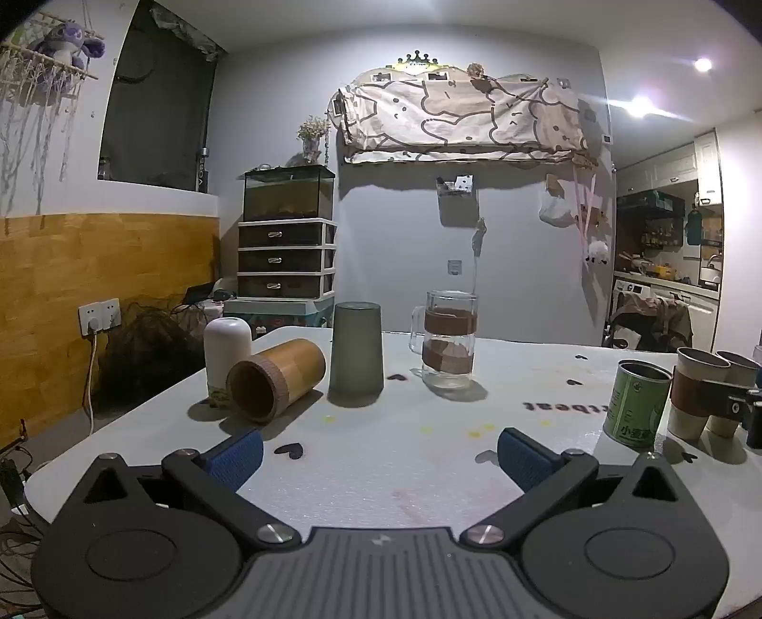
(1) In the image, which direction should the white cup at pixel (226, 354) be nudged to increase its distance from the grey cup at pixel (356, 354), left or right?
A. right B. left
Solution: B
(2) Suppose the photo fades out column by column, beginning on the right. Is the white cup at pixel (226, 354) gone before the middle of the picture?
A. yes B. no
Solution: B
